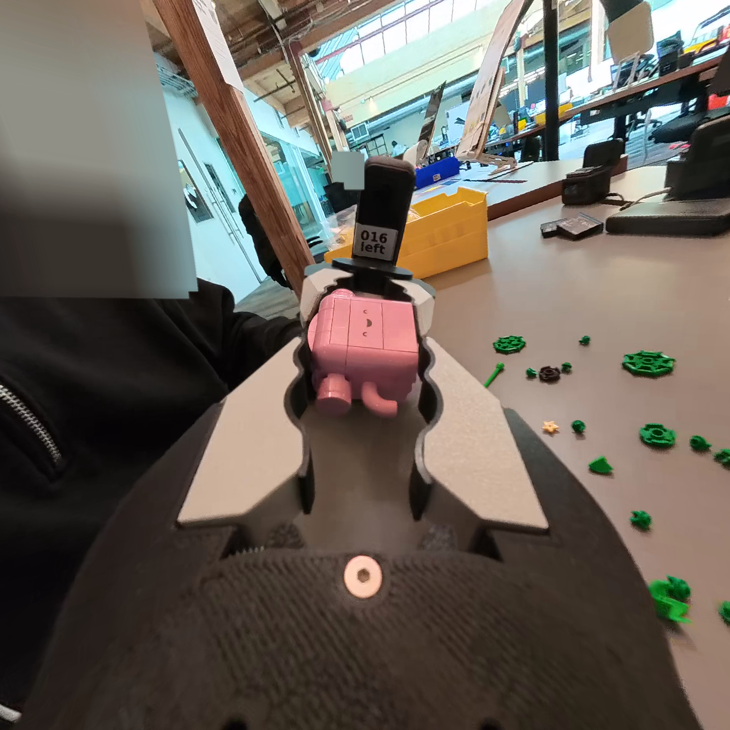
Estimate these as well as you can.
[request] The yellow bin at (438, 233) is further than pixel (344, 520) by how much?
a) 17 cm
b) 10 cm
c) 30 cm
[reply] c) 30 cm
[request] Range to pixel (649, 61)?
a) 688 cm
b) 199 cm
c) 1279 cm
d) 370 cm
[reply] b) 199 cm
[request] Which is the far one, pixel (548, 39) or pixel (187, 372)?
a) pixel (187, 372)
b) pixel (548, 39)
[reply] b) pixel (548, 39)
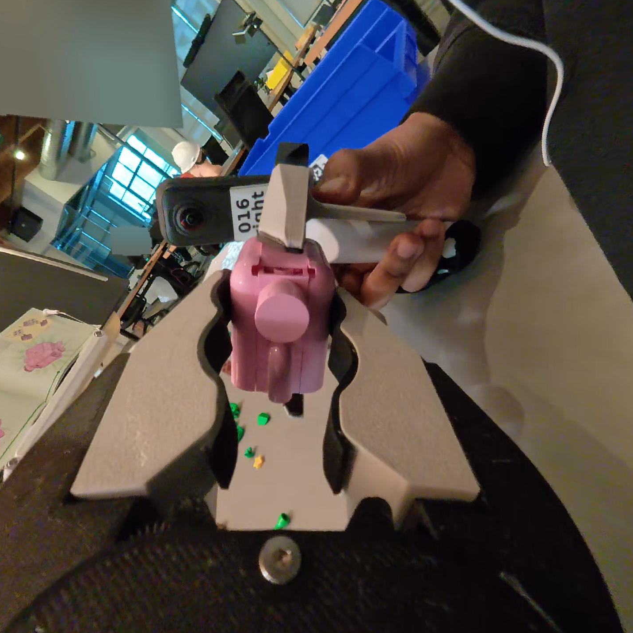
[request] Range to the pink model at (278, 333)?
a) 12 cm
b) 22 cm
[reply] a) 12 cm
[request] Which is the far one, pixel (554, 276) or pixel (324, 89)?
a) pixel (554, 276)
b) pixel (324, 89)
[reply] b) pixel (324, 89)
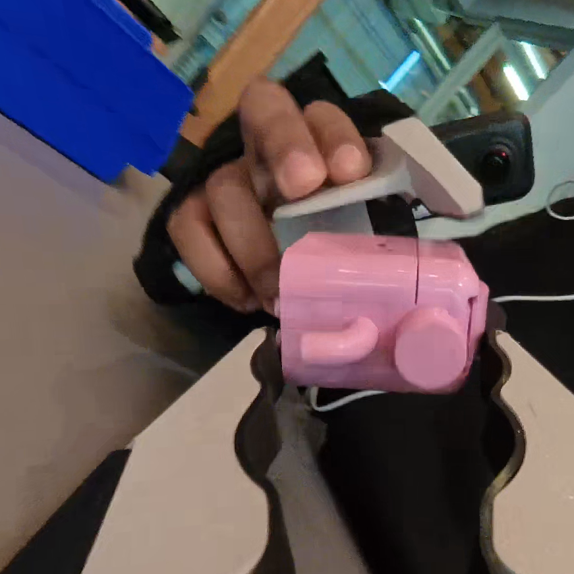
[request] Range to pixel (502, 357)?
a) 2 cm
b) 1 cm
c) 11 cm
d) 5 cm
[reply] c) 11 cm
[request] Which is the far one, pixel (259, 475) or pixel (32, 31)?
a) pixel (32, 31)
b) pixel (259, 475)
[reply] a) pixel (32, 31)
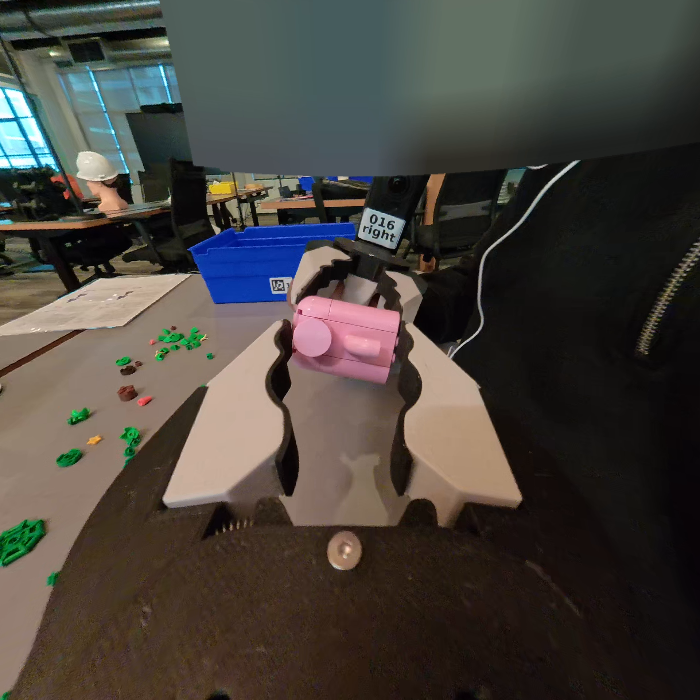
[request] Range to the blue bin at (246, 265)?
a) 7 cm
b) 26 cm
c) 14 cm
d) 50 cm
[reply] d) 50 cm
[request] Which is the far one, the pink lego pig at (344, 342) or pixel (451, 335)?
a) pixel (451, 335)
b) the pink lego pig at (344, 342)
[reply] a) pixel (451, 335)
